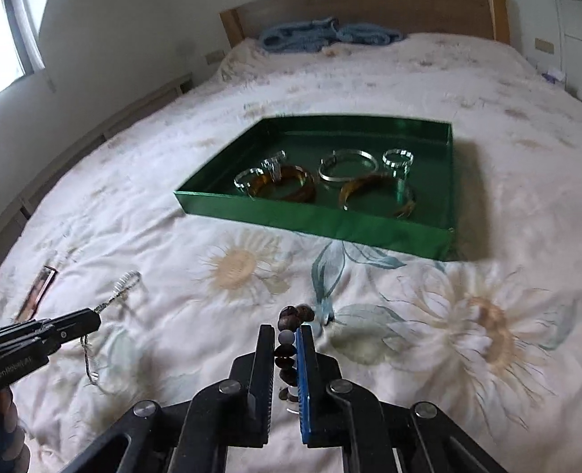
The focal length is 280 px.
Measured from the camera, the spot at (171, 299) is 9.0 inches away.
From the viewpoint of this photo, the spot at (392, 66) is 30.8 inches away.
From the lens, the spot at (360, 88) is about 23.2 inches away.
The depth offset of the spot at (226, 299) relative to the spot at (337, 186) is -3.1 inches.
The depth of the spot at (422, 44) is 38.4 inches.
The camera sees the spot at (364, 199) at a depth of 10.5 inches.
